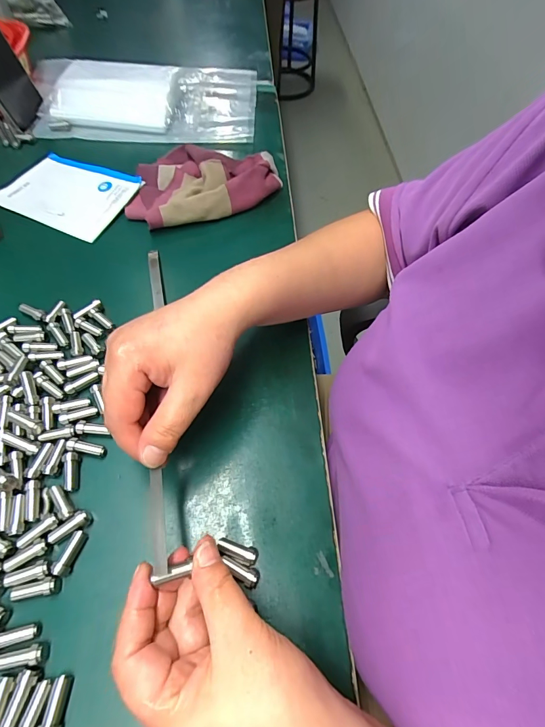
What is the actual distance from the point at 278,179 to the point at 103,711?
489 mm

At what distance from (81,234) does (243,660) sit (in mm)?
408

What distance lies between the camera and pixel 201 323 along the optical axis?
9.07 inches

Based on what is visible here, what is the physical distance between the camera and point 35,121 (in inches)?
20.44

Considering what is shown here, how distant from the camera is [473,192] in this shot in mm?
228

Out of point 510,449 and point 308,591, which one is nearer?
point 510,449

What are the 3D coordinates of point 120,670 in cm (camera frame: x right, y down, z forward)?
(-7.1, 14.3, 17.7)

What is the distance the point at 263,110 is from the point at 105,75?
217 mm

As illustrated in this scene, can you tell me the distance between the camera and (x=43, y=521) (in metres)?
0.253

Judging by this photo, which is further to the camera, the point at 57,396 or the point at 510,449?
the point at 57,396

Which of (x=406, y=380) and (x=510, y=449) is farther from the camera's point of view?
(x=406, y=380)

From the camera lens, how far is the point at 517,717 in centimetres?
14.4

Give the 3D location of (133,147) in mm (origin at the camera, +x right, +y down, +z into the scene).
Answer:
(-189, -294, 516)

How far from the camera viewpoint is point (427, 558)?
0.191m

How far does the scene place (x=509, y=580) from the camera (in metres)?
0.159

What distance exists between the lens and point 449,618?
17.4 cm

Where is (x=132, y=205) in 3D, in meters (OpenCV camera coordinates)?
(-0.157, -0.178, 0.427)

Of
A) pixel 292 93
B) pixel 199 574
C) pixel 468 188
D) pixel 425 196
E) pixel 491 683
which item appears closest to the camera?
pixel 491 683

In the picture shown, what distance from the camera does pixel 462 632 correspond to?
0.168m

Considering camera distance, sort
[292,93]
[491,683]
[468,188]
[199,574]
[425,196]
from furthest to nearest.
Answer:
[292,93]
[425,196]
[468,188]
[199,574]
[491,683]

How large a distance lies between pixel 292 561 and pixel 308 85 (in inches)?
102.58

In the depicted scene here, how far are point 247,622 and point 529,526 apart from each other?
138mm

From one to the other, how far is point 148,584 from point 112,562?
0.219 ft
